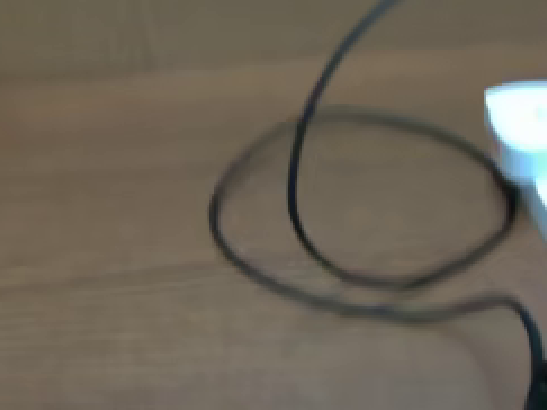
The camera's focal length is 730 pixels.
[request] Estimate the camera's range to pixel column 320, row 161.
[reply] About 20.5 inches
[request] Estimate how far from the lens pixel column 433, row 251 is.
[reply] About 17.3 inches
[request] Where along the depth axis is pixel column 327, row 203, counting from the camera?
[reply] About 19.0 inches
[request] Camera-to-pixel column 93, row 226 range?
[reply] About 19.3 inches
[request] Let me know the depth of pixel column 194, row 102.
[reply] About 23.7 inches
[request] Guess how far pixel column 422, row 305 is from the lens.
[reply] About 16.1 inches
